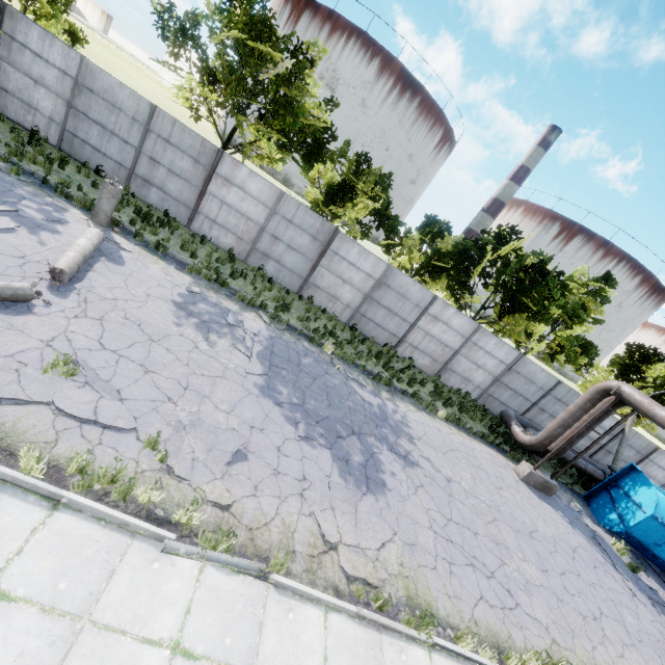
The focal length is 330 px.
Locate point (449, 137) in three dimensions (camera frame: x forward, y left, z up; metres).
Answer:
(77.81, -27.36, 45.59)

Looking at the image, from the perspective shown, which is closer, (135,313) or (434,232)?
(135,313)

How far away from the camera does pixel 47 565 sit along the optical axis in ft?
12.1

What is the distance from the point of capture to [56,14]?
43.6 feet

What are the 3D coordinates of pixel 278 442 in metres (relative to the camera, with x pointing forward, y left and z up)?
(7.36, 1.19, -2.43)

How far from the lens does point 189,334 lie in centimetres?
871

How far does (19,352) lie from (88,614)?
13.9 feet

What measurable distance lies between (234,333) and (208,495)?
17.8ft

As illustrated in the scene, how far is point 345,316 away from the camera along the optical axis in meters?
16.8

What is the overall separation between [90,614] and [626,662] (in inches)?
464

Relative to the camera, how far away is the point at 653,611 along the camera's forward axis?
10.9 meters

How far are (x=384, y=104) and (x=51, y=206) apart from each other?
7255 centimetres

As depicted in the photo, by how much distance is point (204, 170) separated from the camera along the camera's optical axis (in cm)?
1411

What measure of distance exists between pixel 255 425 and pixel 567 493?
53.1 ft

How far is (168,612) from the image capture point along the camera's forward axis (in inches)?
156

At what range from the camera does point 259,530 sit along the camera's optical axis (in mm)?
5441

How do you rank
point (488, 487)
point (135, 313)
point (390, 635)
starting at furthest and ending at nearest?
point (488, 487) > point (135, 313) > point (390, 635)

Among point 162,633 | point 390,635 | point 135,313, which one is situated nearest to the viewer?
point 162,633

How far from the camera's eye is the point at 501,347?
1748cm

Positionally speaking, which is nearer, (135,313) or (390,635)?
(390,635)

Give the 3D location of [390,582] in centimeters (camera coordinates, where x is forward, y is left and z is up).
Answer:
(607, -105, -456)

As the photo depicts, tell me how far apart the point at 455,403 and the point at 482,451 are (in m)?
2.59

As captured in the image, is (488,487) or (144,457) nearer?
(144,457)
